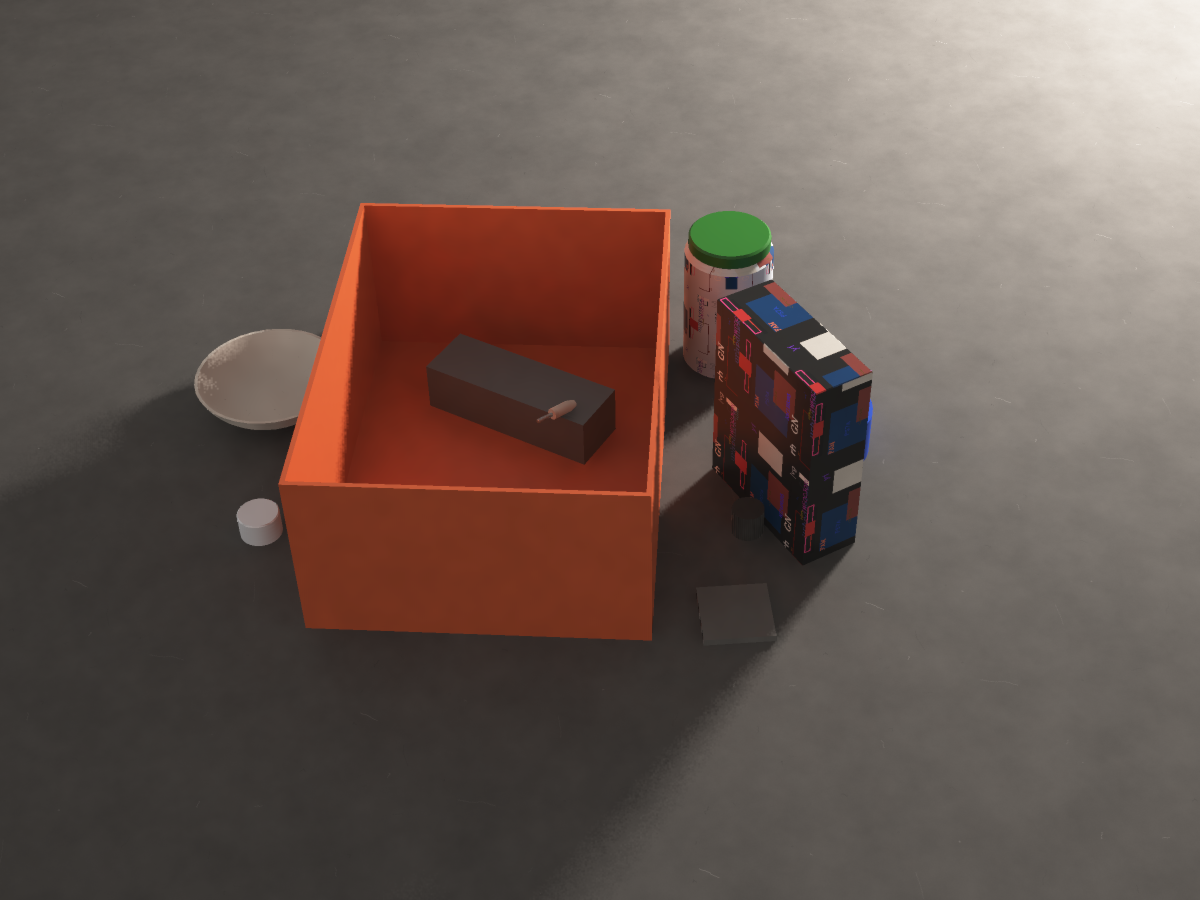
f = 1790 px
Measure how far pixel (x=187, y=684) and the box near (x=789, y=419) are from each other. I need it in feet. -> Around 1.8 feet.
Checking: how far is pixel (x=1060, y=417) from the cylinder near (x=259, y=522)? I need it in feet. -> Around 2.5 feet.
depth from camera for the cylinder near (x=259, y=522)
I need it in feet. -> Around 5.3 feet.
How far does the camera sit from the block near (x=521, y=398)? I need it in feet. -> Around 5.5 feet.
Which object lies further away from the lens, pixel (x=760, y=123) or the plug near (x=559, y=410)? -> Pixel (x=760, y=123).
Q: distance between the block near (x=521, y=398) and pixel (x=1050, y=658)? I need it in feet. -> Around 1.8 feet.
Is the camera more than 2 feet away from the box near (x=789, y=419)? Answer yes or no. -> Yes.
